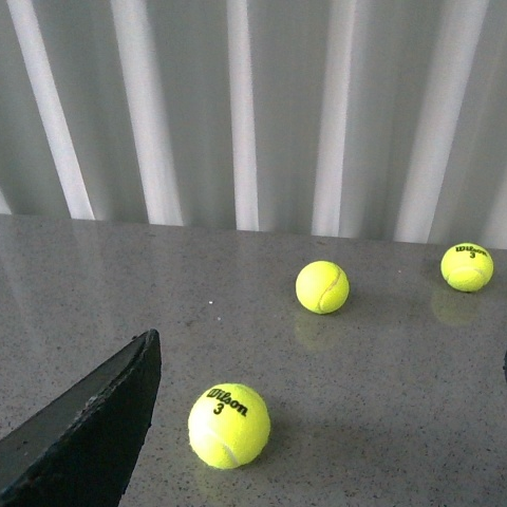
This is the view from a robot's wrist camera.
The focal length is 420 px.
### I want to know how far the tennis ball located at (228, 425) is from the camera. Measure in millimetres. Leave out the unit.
329

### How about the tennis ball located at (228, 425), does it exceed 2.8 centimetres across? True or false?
True

